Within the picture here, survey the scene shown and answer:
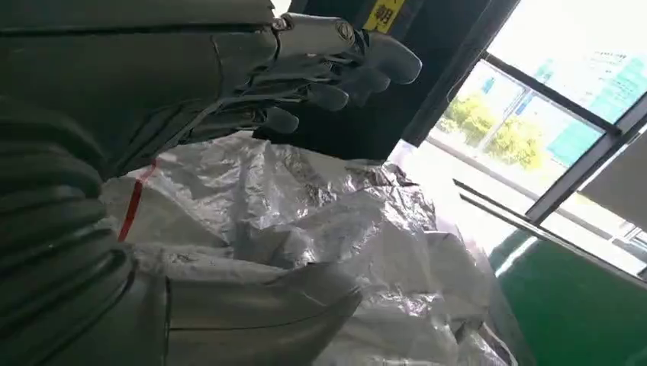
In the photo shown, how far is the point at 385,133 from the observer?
0.977 ft

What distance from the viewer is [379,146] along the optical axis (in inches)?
11.95

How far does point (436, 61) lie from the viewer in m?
0.26

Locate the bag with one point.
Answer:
(305, 221)
